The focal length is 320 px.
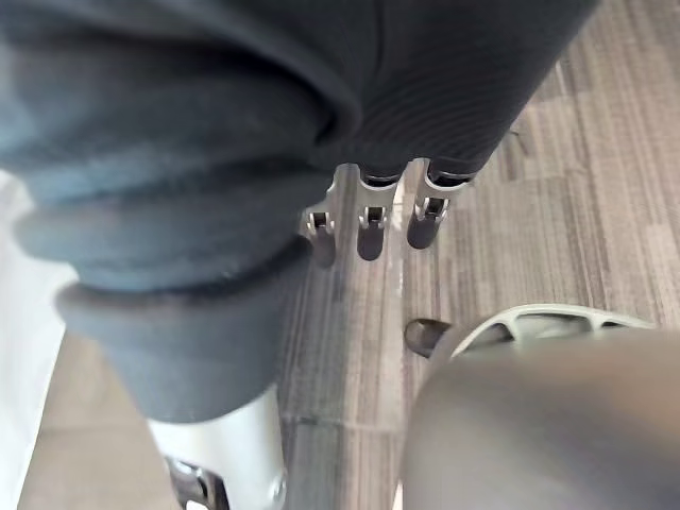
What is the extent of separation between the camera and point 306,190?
0.216 ft

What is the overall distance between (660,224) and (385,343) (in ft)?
1.685

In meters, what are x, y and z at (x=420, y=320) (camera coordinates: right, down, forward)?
(0.159, 0.093, 0.579)

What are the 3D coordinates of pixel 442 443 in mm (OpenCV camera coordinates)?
(27, 43, 78)

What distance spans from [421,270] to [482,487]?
56.6 centimetres

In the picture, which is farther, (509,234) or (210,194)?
(509,234)

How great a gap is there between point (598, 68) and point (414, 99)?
2.874ft

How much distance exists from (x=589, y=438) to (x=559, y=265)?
60.6cm

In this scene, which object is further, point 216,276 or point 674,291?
point 674,291

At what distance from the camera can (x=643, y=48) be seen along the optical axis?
0.631 metres

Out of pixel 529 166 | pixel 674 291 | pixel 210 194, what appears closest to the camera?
pixel 210 194

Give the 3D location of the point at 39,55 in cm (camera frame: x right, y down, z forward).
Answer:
(-3.8, -2.8, 4.0)

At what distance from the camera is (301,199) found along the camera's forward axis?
6.6cm

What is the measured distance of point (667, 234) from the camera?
53.0 centimetres

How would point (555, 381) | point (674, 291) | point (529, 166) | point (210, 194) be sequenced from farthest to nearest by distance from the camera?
point (529, 166), point (674, 291), point (555, 381), point (210, 194)

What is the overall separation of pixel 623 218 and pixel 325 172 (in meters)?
0.709

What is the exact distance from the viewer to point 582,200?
0.581 m

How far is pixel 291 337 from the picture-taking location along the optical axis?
63.4cm

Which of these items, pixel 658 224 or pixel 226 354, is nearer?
pixel 226 354

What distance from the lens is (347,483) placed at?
1.725 ft

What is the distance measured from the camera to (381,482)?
0.514m

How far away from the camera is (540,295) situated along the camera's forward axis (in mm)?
547

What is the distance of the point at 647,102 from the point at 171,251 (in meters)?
0.899
